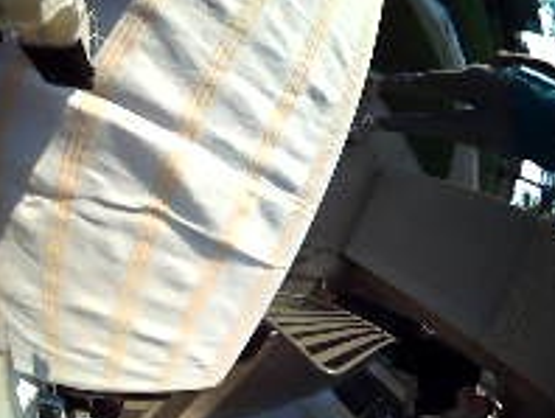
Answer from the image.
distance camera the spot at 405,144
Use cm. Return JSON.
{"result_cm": 181.1}
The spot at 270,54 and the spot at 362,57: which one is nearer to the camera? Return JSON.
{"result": "spot at 270,54"}
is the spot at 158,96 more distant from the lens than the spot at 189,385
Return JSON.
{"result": false}
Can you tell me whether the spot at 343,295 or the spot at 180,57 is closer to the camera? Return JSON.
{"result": "spot at 180,57"}
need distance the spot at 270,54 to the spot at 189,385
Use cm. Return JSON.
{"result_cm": 38.6}
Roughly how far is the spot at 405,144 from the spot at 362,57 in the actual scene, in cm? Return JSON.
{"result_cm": 199.6}
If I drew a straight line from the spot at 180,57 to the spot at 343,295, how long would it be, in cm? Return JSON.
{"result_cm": 194.2}
